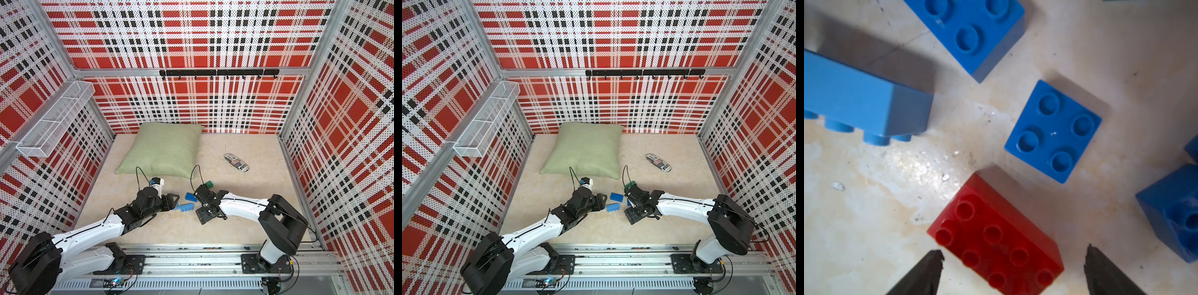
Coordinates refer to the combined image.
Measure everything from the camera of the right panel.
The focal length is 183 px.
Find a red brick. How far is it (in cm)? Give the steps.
Location: (995, 251)
Endpoints: (950, 202), (1047, 287)
Span in pixels = sqrt((1047 - 950)**2 + (287 - 202)**2) = 129 px
Actual span ~ 5.8 cm
Distance = focal length * actual span / span in pixels = 183 * 5.8 / 129 = 8.2 cm
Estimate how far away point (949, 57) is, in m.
0.094
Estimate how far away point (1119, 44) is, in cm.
9.1
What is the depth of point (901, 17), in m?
0.091
